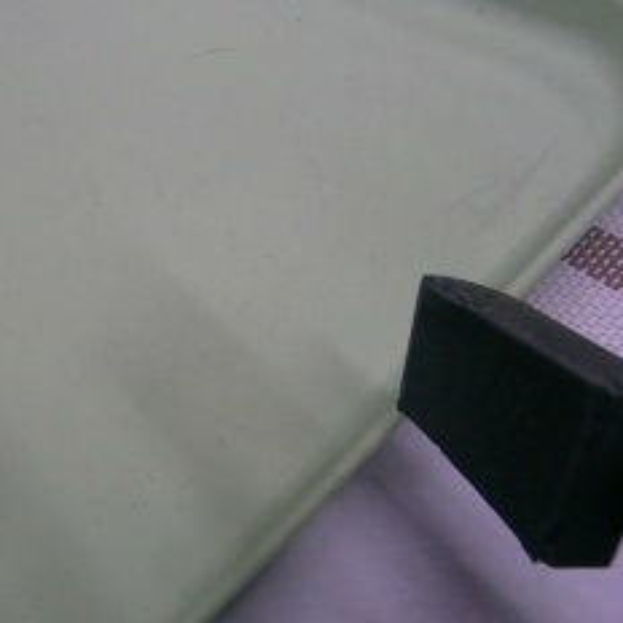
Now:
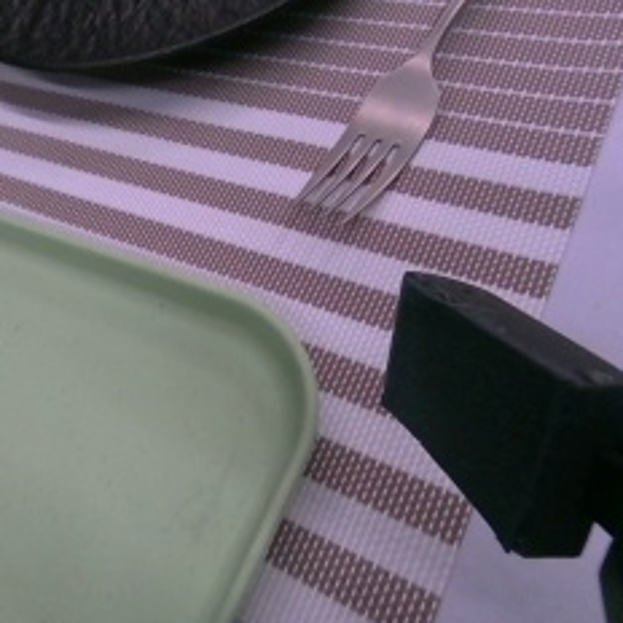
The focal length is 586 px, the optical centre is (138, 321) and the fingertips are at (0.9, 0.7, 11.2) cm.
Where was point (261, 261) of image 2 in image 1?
out of view
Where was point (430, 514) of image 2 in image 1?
out of view
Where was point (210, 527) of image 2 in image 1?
[505, 216]
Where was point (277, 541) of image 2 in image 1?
[580, 244]
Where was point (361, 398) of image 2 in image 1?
out of view
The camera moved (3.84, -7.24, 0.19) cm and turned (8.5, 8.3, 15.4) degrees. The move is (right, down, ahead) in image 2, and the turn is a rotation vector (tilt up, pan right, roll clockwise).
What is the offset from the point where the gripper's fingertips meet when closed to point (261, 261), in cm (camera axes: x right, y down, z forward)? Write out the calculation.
In image 1: out of view, so can't triangulate
Depth ~ 17.7 cm
Right of the camera = (x - centre x) * depth / focal length = (261 - 138) * 17.7 / 586 = 3.7 cm
Down from the camera = (y - centre y) * depth / focal length = (261 - 321) * 17.7 / 586 = -1.8 cm
From the fingertips = (right, down, depth) - fingertips = (3.7, -1.8, 17.7) - (0.9, 0.7, 11.2) = (2.8, -2.5, 6.5) cm
Is that point where the fingertips would close? no
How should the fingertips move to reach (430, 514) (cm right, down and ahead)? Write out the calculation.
In image 1: out of view, so can't triangulate
Depth ~ 13.3 cm
Right of the camera = (x - centre x) * depth / focal length = (430 - 138) * 13.3 / 586 = 6.6 cm
Down from the camera = (y - centre y) * depth / focal length = (514 - 321) * 13.3 / 586 = 4.4 cm
From the fingertips = (right, down, depth) - fingertips = (6.6, 4.4, 13.3) - (0.9, 0.7, 11.2) = (5.7, 3.7, 2.1) cm
Is that point where the fingertips would close? no
